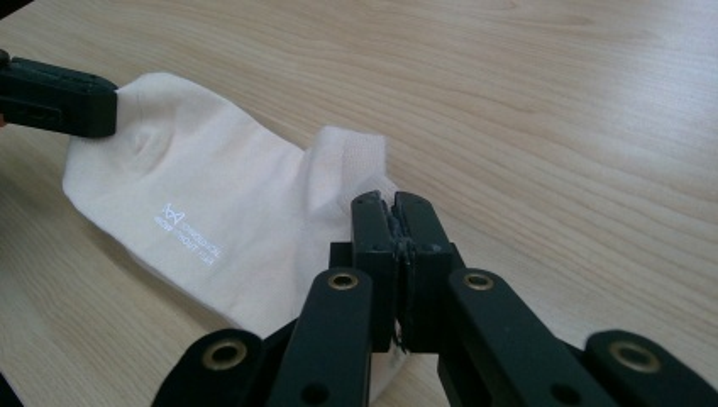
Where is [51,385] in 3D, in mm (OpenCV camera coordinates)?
(-131, 78, 157)

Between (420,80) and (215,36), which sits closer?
(420,80)

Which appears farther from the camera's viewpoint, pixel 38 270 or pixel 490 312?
pixel 38 270

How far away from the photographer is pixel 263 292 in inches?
5.06

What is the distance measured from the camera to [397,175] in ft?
0.64

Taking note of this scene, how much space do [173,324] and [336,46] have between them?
0.20 meters

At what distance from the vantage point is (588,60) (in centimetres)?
22.1

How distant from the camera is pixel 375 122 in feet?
0.71

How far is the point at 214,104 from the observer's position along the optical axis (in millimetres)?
180

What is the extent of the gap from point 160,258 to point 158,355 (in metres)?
0.05

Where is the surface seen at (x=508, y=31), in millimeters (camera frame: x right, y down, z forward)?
(101, -115, 245)

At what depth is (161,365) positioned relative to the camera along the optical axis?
155 mm

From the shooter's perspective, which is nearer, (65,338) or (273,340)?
(273,340)

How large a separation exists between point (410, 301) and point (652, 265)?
0.439ft

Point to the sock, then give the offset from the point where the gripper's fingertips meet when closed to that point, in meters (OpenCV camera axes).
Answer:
(212, 211), offset (-0.072, -0.003, 0.048)

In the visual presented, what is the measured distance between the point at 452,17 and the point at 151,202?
0.23m

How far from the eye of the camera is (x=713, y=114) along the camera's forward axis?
18.8 cm

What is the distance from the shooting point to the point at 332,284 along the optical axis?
70 millimetres
